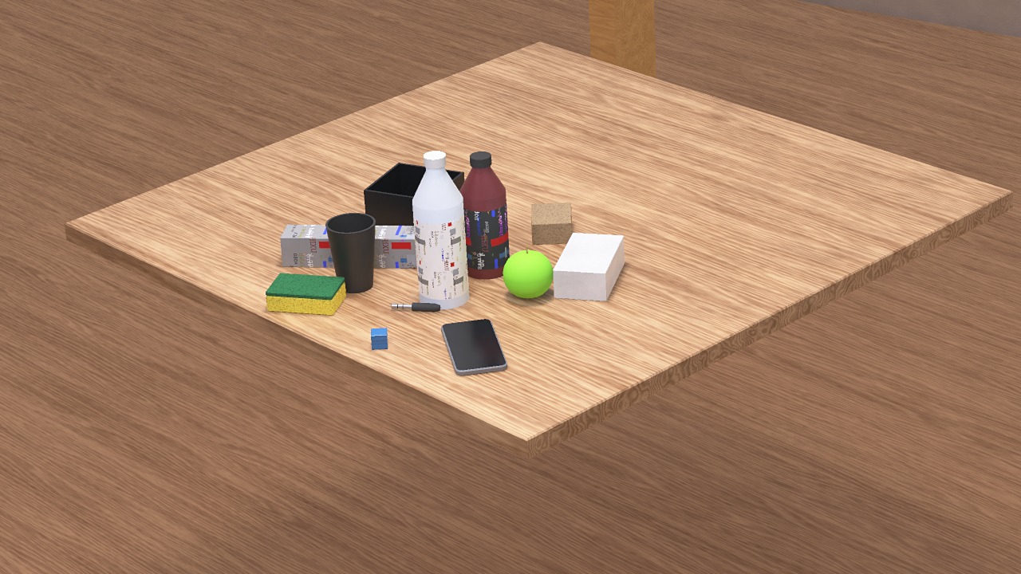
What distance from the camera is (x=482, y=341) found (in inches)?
132.94

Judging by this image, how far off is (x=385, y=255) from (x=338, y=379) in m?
1.671

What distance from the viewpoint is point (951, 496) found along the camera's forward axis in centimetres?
470.8

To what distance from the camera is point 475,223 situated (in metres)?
3.531

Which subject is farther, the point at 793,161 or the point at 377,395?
the point at 377,395

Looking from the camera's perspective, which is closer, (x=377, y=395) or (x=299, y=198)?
(x=299, y=198)

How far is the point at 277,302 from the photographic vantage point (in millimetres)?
3498

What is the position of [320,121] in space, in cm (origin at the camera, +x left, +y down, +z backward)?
(48.7, -42.4, -653.5)

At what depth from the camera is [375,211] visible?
3716 millimetres

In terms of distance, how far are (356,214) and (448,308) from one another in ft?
0.644

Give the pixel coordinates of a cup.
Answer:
[352, 249]

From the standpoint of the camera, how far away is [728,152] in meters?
3.930

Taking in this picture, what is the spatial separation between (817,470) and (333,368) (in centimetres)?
107.6

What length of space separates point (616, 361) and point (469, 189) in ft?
1.186

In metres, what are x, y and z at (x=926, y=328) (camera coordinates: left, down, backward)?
(-0.867, 0.087, -5.320)

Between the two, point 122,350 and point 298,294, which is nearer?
point 298,294

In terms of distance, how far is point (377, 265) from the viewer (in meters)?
3.615

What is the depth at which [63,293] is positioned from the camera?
5.687 meters
